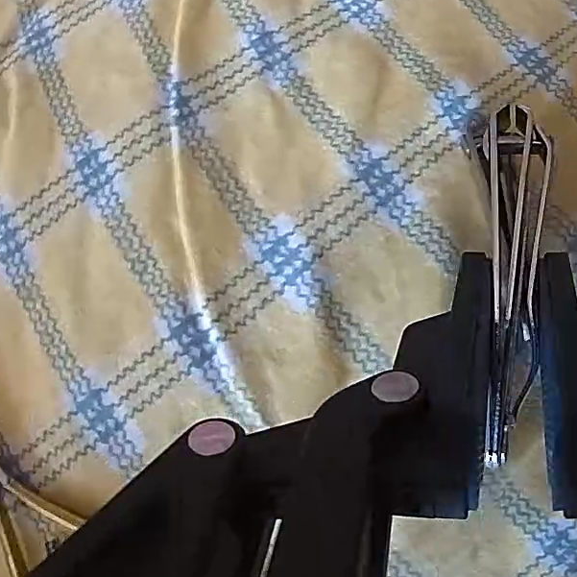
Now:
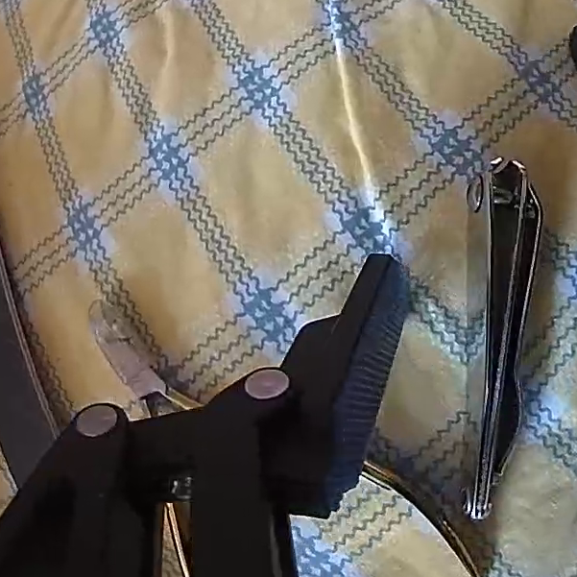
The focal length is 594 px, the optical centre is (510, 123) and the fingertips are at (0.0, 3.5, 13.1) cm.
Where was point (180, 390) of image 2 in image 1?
[21, 481]
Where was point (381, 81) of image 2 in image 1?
[215, 176]
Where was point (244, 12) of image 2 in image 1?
[87, 84]
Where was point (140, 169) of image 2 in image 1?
out of view
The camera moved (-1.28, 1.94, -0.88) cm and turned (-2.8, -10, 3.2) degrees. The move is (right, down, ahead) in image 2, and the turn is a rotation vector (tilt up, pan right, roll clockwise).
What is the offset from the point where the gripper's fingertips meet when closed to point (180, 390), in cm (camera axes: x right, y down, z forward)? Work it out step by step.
Same point in image 1: (21, 481)
Lens distortion: too large to triangulate
Estimated depth ~ 10.5 cm
Right of the camera ~ -7.2 cm
Down from the camera ~ 5.8 cm
Offset = (right, down, depth) - fingertips = (-7.2, 5.8, 10.5) - (0.0, 3.5, 13.1) = (-7.2, 2.3, -2.6) cm
Would closing now pinch that exact spot? no
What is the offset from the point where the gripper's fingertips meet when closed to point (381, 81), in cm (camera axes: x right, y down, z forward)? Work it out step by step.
Same point in image 1: (215, 176)
Lens distortion: too large to triangulate
Estimated depth ~ 14.3 cm
Right of the camera = (x - centre x) * depth / focal length = (381 - 510) * 14.3 / 594 = -3.1 cm
Down from the camera = (y - centre y) * depth / focal length = (81 - 123) * 14.3 / 594 = -1.0 cm
Offset = (right, down, depth) - fingertips = (-3.1, -1.0, 14.3) - (0.0, 3.5, 13.1) = (-3.1, -4.5, 1.2) cm
Would closing now pinch that exact spot? no
